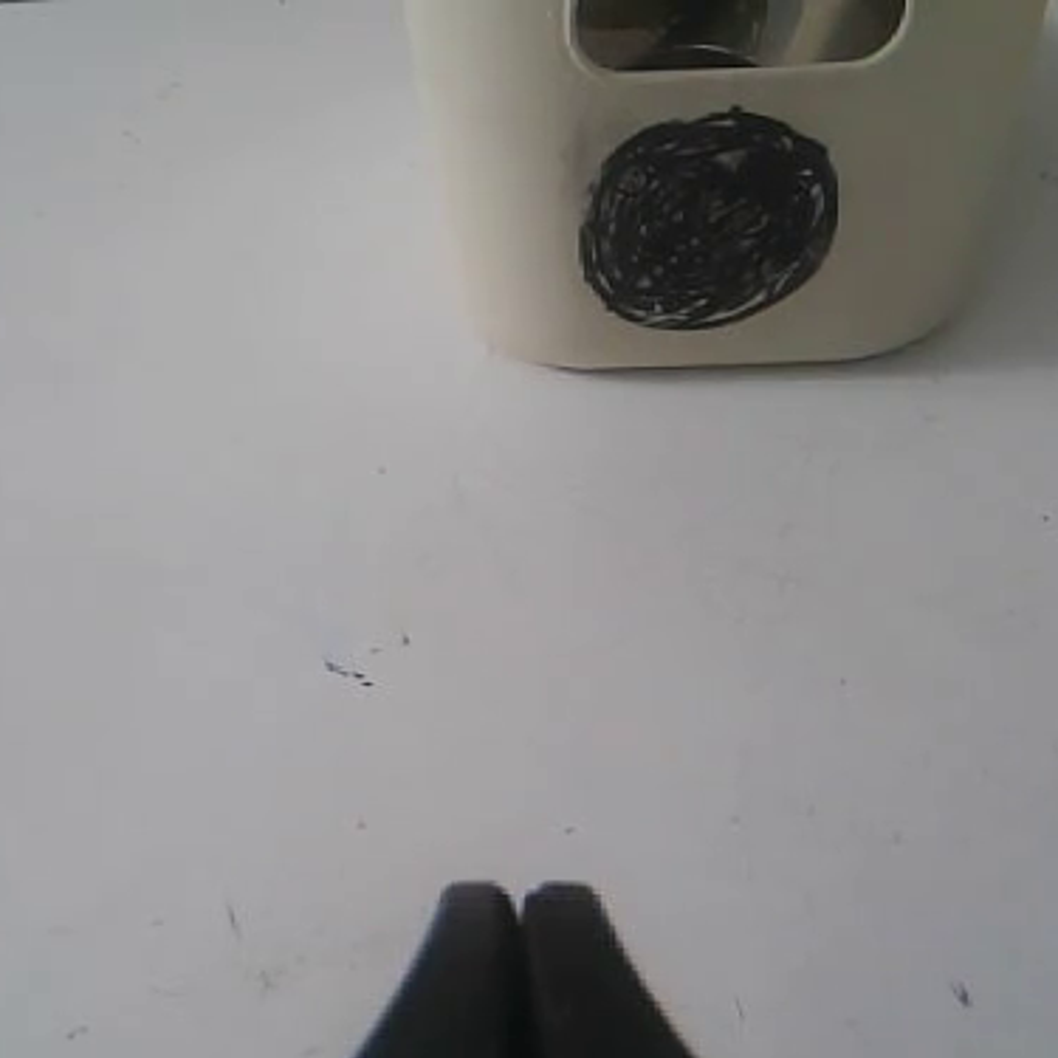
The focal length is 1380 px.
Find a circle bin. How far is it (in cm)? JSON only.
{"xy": [780, 210], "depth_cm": 35.5}
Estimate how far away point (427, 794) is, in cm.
29.1
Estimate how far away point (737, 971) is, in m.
0.256
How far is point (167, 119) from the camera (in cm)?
54.6
